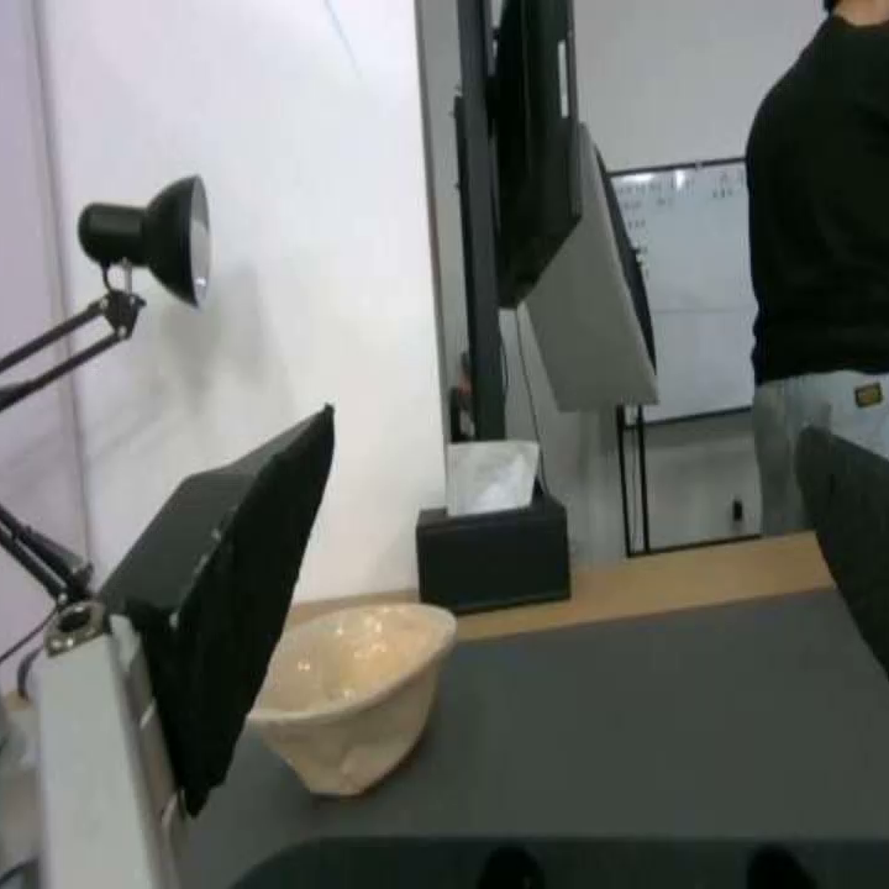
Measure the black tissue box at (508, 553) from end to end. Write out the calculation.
True size ~ 19.5 cm
Endpoints: (418, 565), (568, 546)
Apparent size = sqrt((568 - 418)**2 + (565 - 546)**2) = 151 px
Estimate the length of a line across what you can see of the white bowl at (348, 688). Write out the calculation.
True size ~ 15.8 cm
Endpoints: (309, 789), (381, 607)
Apparent size = sqrt((381 - 309)**2 + (789 - 607)**2) = 196 px
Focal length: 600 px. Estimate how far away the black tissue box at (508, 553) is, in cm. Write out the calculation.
Distance from the camera = focal length * true size / apparent size = 600 * 19.5 / 151 = 77.5 cm
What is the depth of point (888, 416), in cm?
121.3
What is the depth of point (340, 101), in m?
0.905
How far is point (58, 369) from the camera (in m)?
0.716
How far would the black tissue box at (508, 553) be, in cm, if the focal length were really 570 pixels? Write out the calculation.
Distance from the camera = focal length * true size / apparent size = 570 * 19.5 / 151 = 73.6 cm
